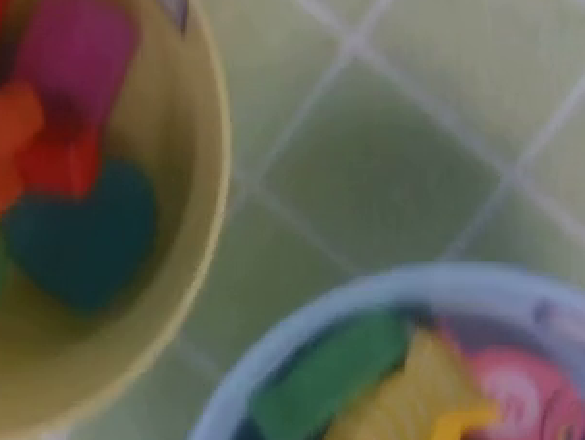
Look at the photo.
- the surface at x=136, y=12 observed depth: 275 mm
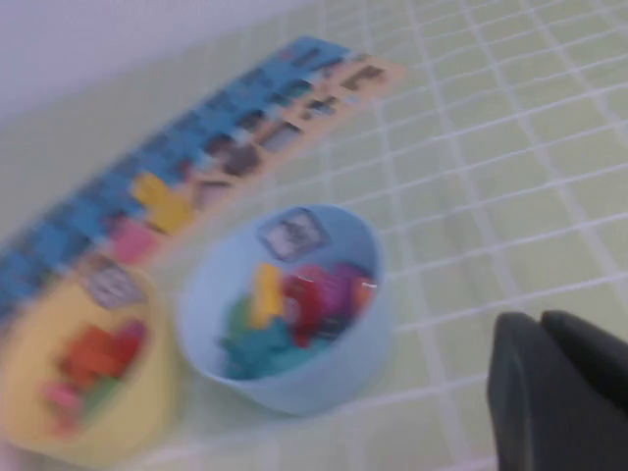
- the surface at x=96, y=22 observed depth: 702 mm
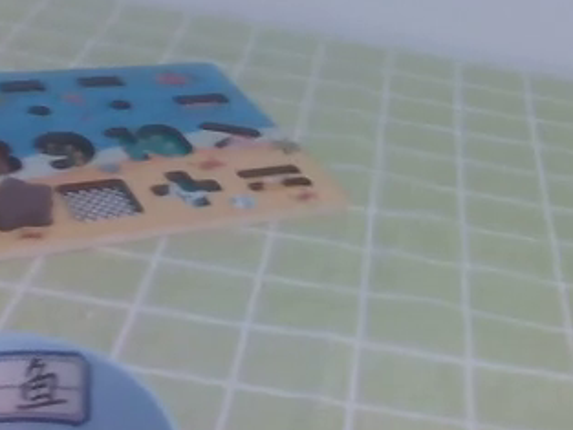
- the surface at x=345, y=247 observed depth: 523 mm
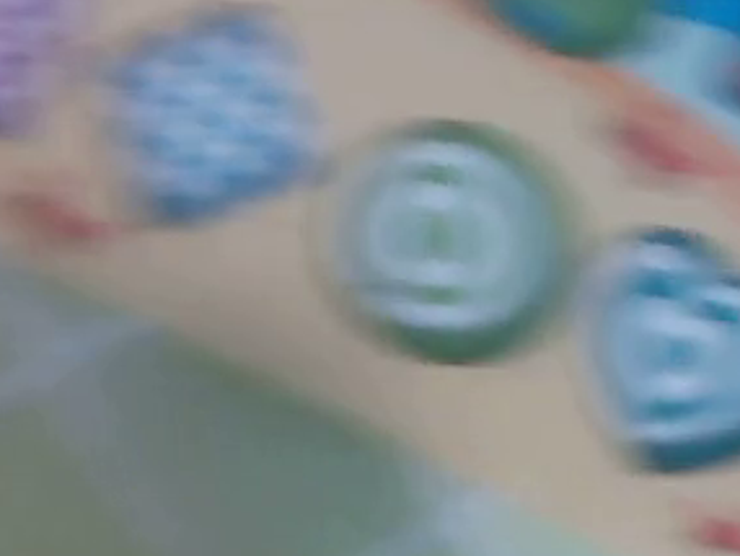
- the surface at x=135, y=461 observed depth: 240 mm
